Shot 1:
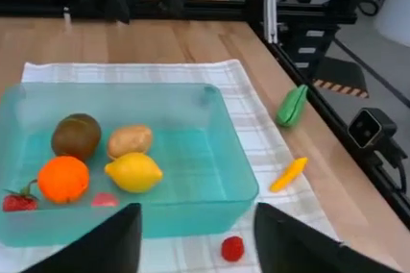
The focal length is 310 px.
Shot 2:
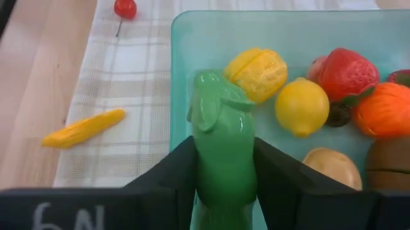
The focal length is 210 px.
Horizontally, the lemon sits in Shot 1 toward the left.
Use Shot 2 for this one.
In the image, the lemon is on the right.
